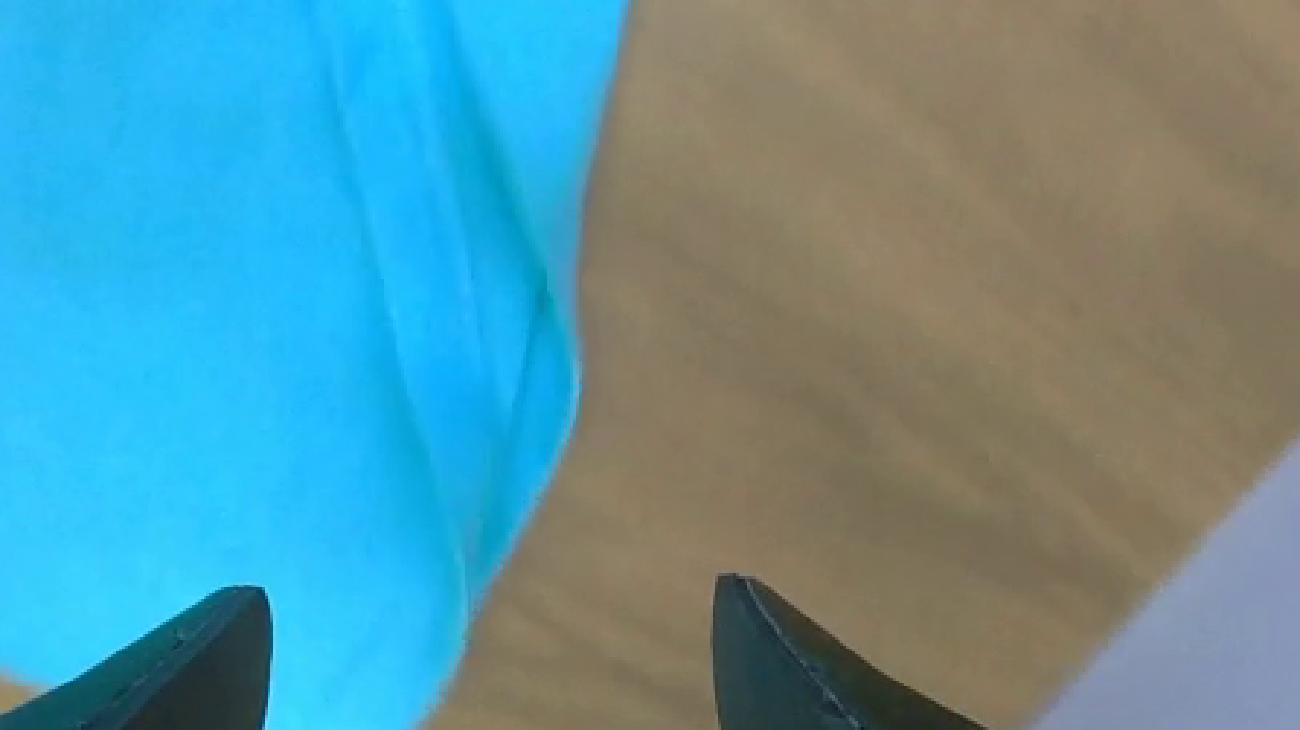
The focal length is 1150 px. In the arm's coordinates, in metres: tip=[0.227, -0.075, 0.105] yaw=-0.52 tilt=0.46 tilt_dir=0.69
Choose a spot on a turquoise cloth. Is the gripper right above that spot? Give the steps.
Turquoise cloth: at (94, 132)
Where the gripper would land: (429, 380)
Offset right in the image: about -0.054 m
Offset up in the image: about 0.051 m
Image right, in the arm's axes = (cos(yaw), sin(yaw)) = (cos(-0.52), sin(-0.52)) = (0.868, -0.497)
Image up, in the arm's axes = (-sin(yaw), cos(yaw)) = (0.497, 0.868)
Move = offset right * image right + offset up * image up = -0.054 * (0.868, -0.497) + 0.051 * (0.497, 0.868) = (-0.022, 0.071) m
New position = tip + move = (0.227, -0.075) + (-0.022, 0.071) = (0.205, -0.004) m
Length of the move = sqrt((-0.022)^2 + 0.071^2) = 0.074 m
Lined up (within 0.02 m)? 0.074 >= 0.02, so no
